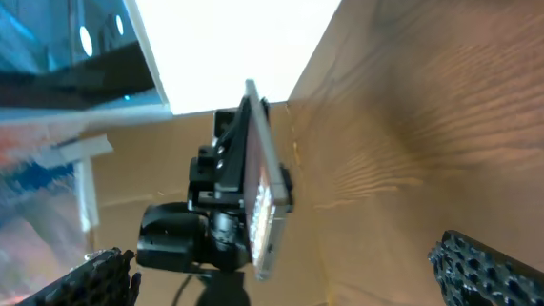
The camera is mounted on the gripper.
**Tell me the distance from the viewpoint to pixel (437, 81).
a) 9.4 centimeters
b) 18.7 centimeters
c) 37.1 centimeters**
c)

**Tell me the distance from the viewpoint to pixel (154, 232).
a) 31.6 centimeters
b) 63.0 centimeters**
a)

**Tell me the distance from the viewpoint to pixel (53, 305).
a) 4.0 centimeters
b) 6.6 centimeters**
b)

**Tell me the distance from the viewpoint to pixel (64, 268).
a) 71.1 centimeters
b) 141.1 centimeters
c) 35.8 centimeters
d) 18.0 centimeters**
a)

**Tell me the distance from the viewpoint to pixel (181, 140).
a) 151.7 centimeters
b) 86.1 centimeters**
b)

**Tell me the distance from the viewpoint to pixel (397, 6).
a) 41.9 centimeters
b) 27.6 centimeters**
a)

